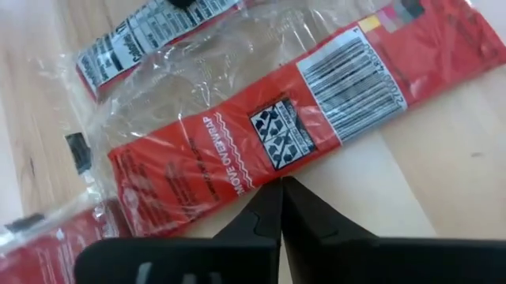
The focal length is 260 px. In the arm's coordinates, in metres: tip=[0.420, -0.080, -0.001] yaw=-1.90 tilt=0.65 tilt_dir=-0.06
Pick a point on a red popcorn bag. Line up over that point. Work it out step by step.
Red popcorn bag: pixel (247, 101)
Spot straight below the gripper: (281, 187)
Gap right in the image ≈ -0.012 m
Gap up in the image ≈ 0.034 m
Image right, in the arm's axes = (cos(yaw), sin(yaw)) = (cos(-1.90), sin(-1.90)) = (-0.323, -0.946)
Image up, in the arm's axes = (-sin(yaw), cos(yaw)) = (0.946, -0.323)
Move = gap right · image right + gap up · image up = -0.012 · (-0.323, -0.946) + 0.034 · (0.946, -0.323) = (0.036, 0.000) m
Goal = tip + move = (0.420, -0.080) + (0.036, 0.000) = (0.456, -0.080) m
Length of the move = √(0.036² + 0.000²) = 0.036 m
Lined up to begin with (within 0.02 m)? 0.036 ≥ 0.02, so no
